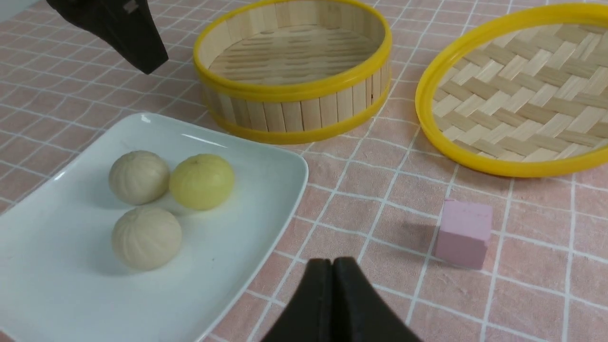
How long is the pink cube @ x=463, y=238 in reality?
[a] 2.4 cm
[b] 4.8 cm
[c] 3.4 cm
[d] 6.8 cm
b

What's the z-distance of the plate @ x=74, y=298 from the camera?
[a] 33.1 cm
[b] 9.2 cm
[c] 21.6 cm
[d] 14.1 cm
a

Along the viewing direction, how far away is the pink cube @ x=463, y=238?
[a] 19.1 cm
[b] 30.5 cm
b

